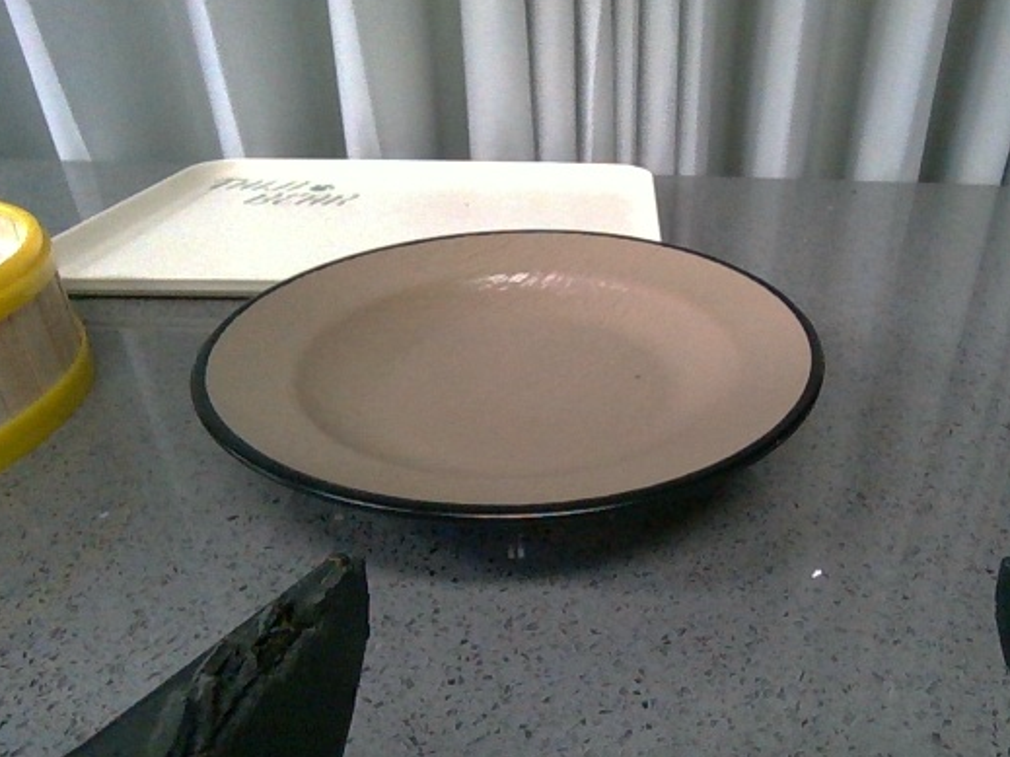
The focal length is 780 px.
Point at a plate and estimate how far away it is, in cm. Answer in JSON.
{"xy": [530, 374], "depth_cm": 32.6}
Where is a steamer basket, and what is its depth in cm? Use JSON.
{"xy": [37, 370], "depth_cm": 31.0}
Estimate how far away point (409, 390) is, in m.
0.314
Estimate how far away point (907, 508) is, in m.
0.281
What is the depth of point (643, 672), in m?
0.213
